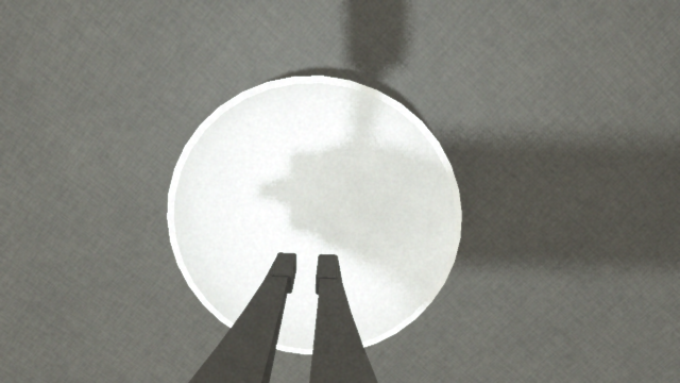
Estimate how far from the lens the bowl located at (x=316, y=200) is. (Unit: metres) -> roughly 0.259 meters
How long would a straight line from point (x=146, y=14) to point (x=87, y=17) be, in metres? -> roughly 0.033 meters
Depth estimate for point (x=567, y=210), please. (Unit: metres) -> roughly 0.263 meters
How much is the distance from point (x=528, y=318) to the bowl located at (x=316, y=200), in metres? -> roughly 0.162 meters
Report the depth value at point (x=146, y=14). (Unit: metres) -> roughly 0.236 meters
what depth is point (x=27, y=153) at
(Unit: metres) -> roughly 0.258 meters
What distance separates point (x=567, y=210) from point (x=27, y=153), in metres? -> roughly 0.331 meters
